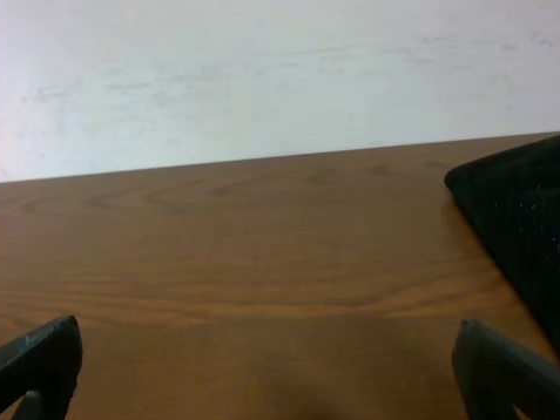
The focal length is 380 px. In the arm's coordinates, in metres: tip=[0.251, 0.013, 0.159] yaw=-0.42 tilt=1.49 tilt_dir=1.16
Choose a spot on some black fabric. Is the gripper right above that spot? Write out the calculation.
Black fabric: at (550, 195)
Spot straight below the gripper: below the image
Offset right in the image ≈ 0.228 m
Offset up in the image ≈ 0.227 m
Image right, in the arm's axes = (cos(yaw), sin(yaw)) = (cos(-0.42), sin(-0.42)) = (0.913, -0.408)
Image up, in the arm's axes = (-sin(yaw), cos(yaw)) = (0.408, 0.913)
Move = offset right · image right + offset up · image up = 0.228 · (0.913, -0.408) + 0.227 · (0.408, 0.913) = (0.301, 0.114) m
Goal = tip + move = (0.251, 0.013) + (0.301, 0.114) = (0.552, 0.127) m
Distance to move = √(0.301² + 0.114²) = 0.322 m
Lined up (within 0.02 m)? 0.322 ≥ 0.02, so no
